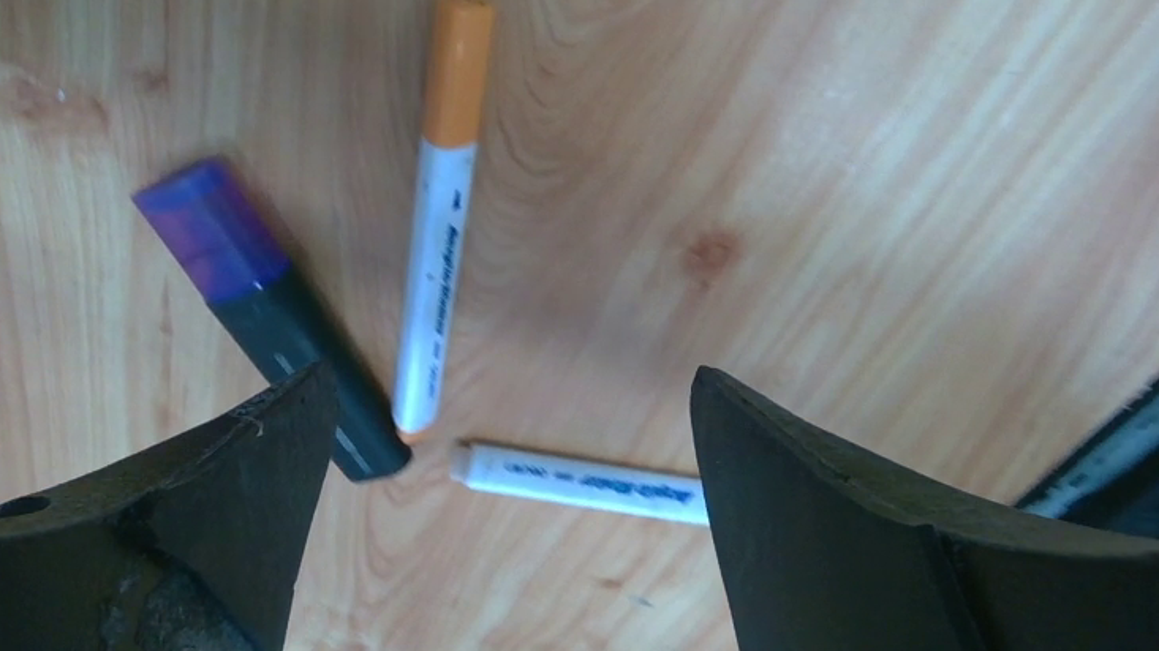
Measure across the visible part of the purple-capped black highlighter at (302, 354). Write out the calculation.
Real size ≈ 10.4 cm
Edges: (173, 174), (389, 474)
Size in pixels = √((389 − 173)² + (474 − 174)²) = 370 px
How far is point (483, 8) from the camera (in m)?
0.141
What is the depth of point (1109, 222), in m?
0.150
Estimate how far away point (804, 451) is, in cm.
9.6
